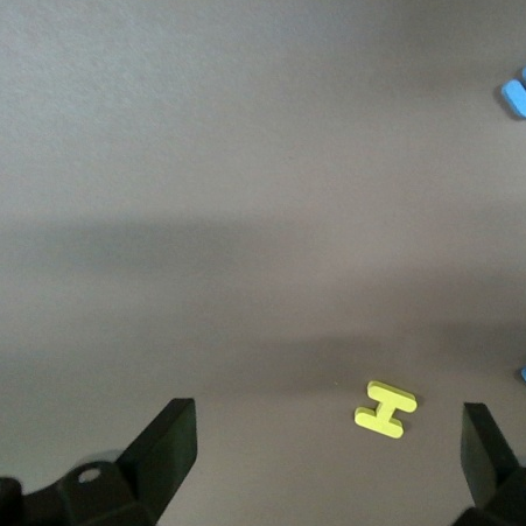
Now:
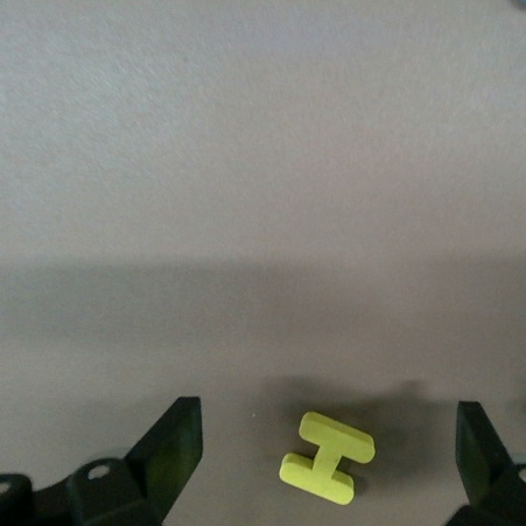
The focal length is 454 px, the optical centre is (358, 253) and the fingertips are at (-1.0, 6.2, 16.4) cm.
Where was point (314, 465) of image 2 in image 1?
[377, 414]
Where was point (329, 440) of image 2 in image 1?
[387, 398]
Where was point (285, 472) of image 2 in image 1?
[358, 419]
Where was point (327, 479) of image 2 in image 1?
[385, 423]
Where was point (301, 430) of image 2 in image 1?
[369, 393]
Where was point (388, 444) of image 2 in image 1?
[425, 399]
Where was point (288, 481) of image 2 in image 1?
[361, 424]
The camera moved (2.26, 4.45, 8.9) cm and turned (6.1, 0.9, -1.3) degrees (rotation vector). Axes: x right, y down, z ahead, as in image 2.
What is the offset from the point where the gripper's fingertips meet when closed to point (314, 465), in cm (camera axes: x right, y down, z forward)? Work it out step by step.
Same point in image 1: (377, 414)
Lens distortion: small
Corrected for the turn = (377, 414) rotated by (-6.1, -0.9, 1.3) degrees = (366, 471)
Disparity in x = 366 − 314 = 52 px
Pixels from centre = 366 − 358 = 8 px
Depth = (focal length × move right − pixels from centre × move ahead) / disparity = (454 × 2.26 − 8 × 8.9) / 52 = (1026.04 − 71.2) / 52 = 954.84 / 52 = 18.4 cm
Right of the camera = (x − centre x) × depth / focal length = (314 − 358) × 18.4 / 454 = -1.8 cm
Down from the camera = (y − centre y) × depth / focal length = (465 − 253) × 18.4 / 454 = 8.6 cm
From the fingertips = (right, down, depth) − fingertips = (-1.8, 8.6, 18.4) − (-1.0, 6.2, 16.4) = (-0.8, 2.4, 2.0) cm
Between the fingers? no
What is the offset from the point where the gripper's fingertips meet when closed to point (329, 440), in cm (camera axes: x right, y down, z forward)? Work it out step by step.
Same point in image 1: (387, 398)
Lens distortion: small
Corrected for the turn = (387, 398) rotated by (-6.1, -0.9, 1.3) degrees = (377, 454)
Disparity in x = 377 − 329 = 48 px
Pixels from centre = 377 − 358 = 19 px
Depth = (focal length × move right − pixels from centre × move ahead) / disparity = (454 × 2.26 − 19 × 8.9) / 48 = (1026.04 − 169.1) / 48 = 856.94 / 48 = 17.9 cm
Right of the camera = (x − centre x) × depth / focal length = (329 − 358) × 17.9 / 454 = -1.1 cm
Down from the camera = (y − centre y) × depth / focal length = (440 − 253) × 17.9 / 454 = 7.4 cm
From the fingertips = (right, down, depth) − fingertips = (-1.1, 7.4, 17.9) − (-1.0, 6.2, 16.4) = (-0.1, 1.2, 1.5) cm
Between the fingers? maybe
